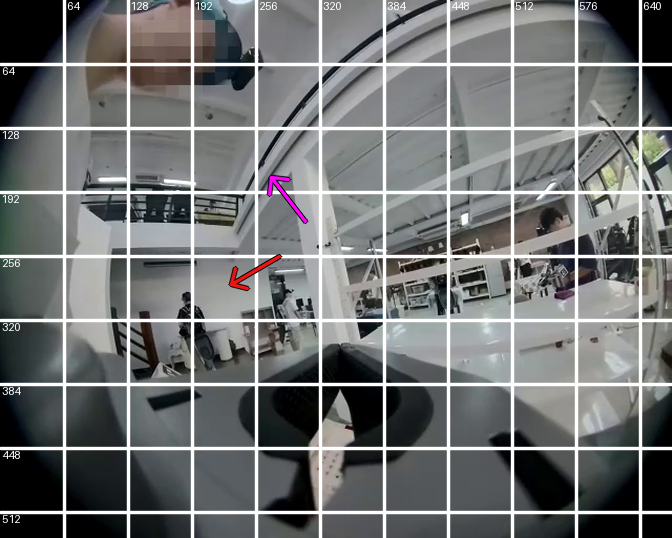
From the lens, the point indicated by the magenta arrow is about 5.5 ft away.
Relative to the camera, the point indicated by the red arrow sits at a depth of 12.2 ft.
